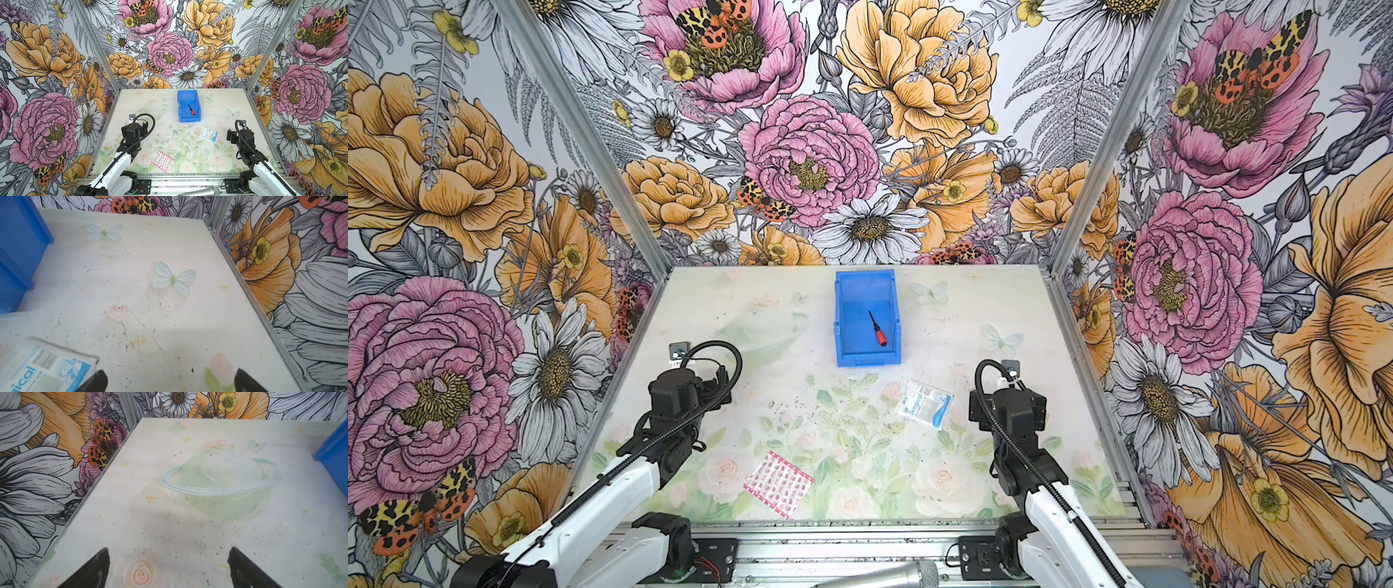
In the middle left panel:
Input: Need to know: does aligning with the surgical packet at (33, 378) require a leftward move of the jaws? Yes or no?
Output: Yes.
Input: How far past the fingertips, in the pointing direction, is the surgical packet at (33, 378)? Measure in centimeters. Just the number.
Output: 4.7
